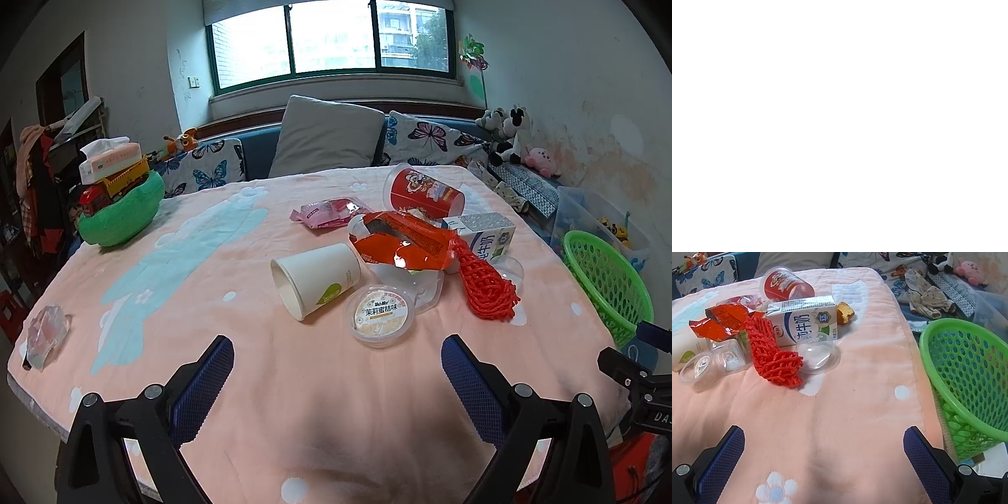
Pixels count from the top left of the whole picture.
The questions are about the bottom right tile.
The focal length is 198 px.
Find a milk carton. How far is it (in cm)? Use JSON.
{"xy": [804, 324], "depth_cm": 29.5}
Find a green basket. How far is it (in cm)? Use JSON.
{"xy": [978, 383], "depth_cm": 36.2}
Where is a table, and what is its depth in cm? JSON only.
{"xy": [854, 422], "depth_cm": 21.1}
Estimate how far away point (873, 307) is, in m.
0.391
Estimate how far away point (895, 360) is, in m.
0.272
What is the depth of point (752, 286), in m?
0.565
